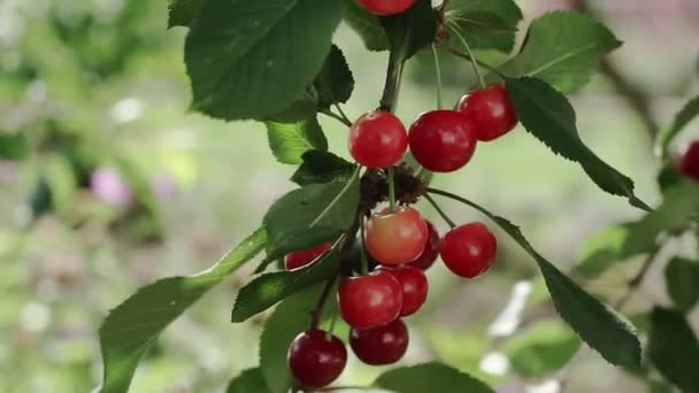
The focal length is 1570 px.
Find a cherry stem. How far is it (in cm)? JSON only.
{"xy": [469, 54], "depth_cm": 46.8}
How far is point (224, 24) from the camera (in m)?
0.409
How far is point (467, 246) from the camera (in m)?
0.478
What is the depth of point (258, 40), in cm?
41.2
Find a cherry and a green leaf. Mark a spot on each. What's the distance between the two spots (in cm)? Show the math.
Cherry: at (443, 140), depth ≈ 44.6 cm
Green leaf: at (576, 303), depth ≈ 46.1 cm
Difference across the image ≈ 6.2 cm
Depth difference = 46.1 - 44.6 = 1.5 cm
Total distance = √(difference across the image² + depth difference²) = √(6.2² + 1.5²) = 6.4 cm
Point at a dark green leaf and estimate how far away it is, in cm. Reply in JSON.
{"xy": [563, 132], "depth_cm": 44.7}
